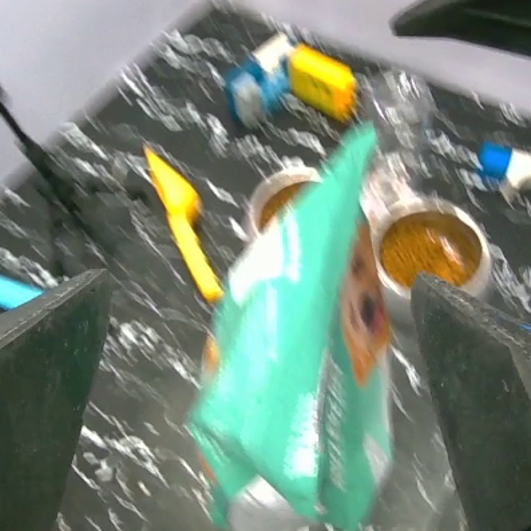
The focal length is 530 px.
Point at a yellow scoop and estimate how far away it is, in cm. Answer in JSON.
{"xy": [177, 193], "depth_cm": 67.2}
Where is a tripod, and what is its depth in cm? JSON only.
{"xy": [67, 190], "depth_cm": 65.2}
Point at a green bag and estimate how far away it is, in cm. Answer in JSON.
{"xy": [290, 416], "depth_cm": 26.2}
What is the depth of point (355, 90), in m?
0.82
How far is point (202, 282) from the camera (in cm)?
63.4
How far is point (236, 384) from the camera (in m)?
0.31
